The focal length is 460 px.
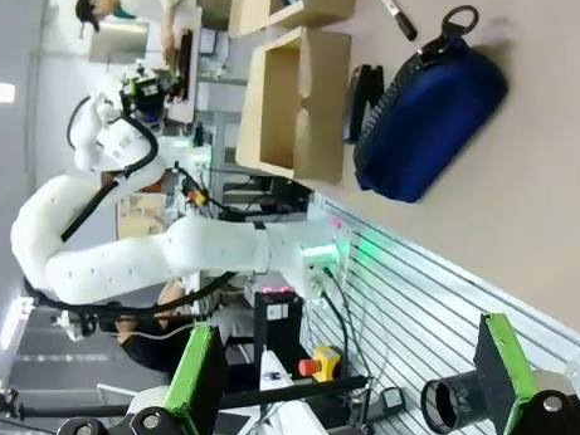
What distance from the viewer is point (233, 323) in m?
3.014

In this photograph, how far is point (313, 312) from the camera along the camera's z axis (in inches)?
46.44

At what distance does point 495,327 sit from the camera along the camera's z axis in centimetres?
12.0

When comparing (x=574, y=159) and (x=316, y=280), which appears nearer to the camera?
(x=574, y=159)

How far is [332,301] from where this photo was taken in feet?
3.397

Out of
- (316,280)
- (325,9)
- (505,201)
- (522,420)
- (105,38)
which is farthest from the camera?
(105,38)

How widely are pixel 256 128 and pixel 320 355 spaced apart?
52.8 cm

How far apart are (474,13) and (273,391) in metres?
0.586

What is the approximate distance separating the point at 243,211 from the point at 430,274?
2.067 m

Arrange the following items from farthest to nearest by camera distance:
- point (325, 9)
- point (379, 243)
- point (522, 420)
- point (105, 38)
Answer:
1. point (105, 38)
2. point (379, 243)
3. point (325, 9)
4. point (522, 420)

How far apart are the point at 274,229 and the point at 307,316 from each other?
0.333 metres

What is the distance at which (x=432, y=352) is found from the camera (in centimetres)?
73.1

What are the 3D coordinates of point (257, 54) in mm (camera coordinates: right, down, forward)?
(-70, -333, 899)

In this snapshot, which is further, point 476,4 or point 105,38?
point 105,38

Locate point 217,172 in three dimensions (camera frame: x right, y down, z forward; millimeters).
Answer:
(-435, -264, 2697)

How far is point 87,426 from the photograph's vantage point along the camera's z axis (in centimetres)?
9.4

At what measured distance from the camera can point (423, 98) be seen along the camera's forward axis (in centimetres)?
41.3

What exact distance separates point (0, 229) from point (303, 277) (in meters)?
3.903

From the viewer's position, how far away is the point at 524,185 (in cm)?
38.7

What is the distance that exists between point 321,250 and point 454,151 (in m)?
0.584

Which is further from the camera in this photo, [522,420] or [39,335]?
[39,335]

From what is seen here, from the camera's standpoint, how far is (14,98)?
13.484 feet

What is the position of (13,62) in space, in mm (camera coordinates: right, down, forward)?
(-2893, -1584, 3958)
